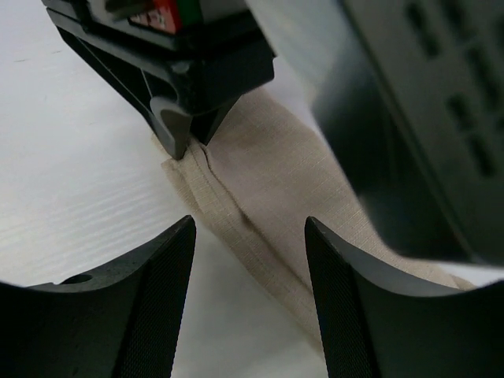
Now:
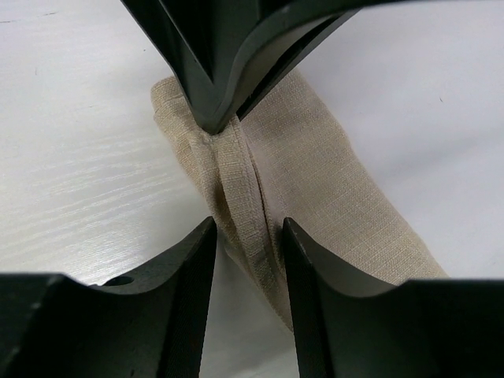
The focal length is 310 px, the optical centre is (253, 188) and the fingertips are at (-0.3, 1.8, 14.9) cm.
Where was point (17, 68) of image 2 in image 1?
[29, 95]
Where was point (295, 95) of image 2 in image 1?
[260, 114]
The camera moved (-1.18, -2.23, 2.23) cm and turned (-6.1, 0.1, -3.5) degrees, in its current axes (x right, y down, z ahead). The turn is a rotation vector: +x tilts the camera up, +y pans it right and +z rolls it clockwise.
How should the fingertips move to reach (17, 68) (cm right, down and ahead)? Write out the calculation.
Same point in image 1: (29, 95)
Lens distortion: small
Corrected for the turn = (29, 95) rotated by (6.1, -0.1, 3.5) degrees = (26, 43)
Parallax in y = 43 - 68 = -25 px
Pixels from centre = 43 - 188 = -145 px
Depth = (focal length * move down - pixels from centre * move ahead) / parallax = (310 * (-2.23) - (-145) * 2.23) / (-25) = (-691.3 - (-323.35)) / (-25) = -367.95 / (-25) = 14.7 cm
Right of the camera ≈ -11.3 cm
Down from the camera ≈ -5.8 cm
Offset = (right, down, depth) - fingertips = (-11.3, -5.8, 14.7) - (-0.3, 1.8, 14.9) = (-11.0, -7.6, -0.2) cm
Between the fingers? no
